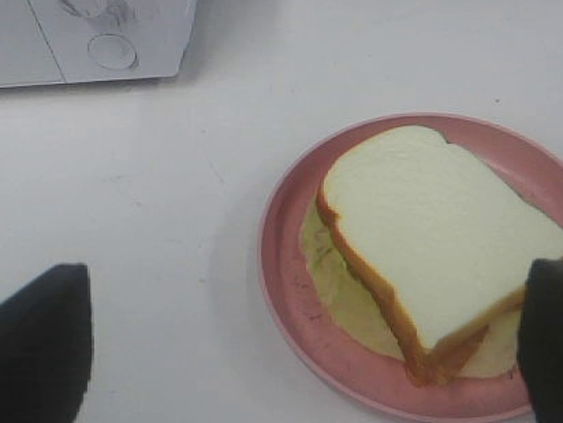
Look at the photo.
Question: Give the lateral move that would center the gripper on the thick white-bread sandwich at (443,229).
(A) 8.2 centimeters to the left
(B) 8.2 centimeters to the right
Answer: (B) 8.2 centimeters to the right

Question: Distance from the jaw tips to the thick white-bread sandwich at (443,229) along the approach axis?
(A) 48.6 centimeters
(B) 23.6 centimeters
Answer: (B) 23.6 centimeters

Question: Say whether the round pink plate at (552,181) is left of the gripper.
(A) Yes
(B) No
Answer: (B) No

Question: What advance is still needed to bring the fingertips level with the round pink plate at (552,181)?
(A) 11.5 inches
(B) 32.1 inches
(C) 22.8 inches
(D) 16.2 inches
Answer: (A) 11.5 inches

